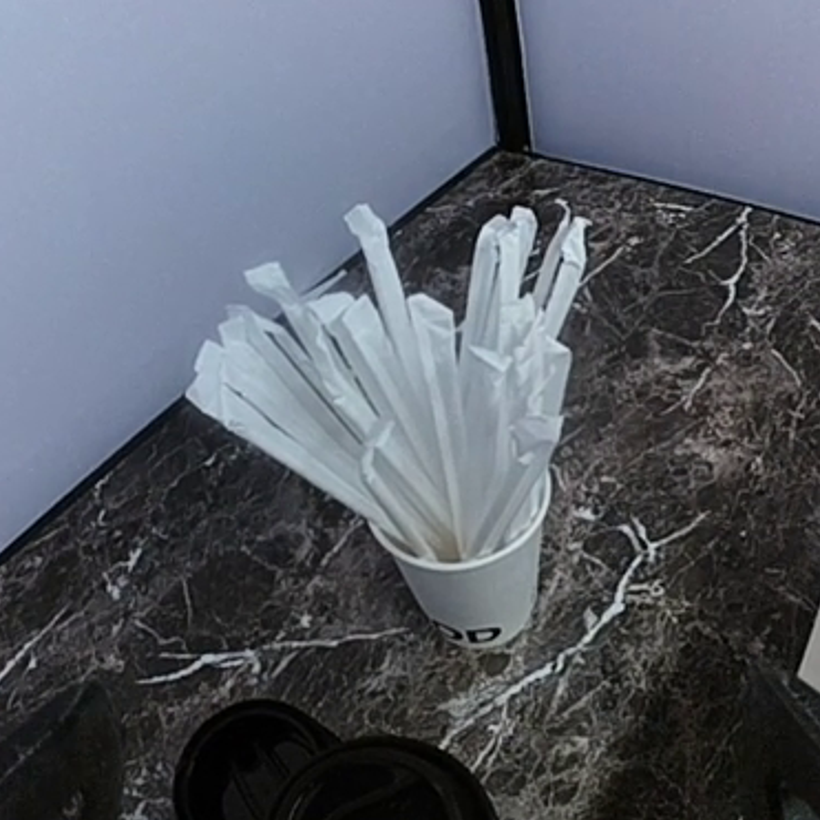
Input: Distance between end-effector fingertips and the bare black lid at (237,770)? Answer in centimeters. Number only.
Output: 30.9
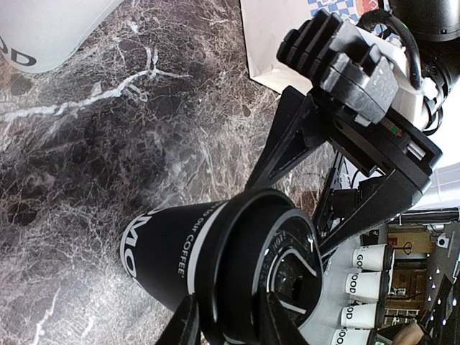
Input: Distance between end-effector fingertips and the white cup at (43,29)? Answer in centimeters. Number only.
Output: 14.9
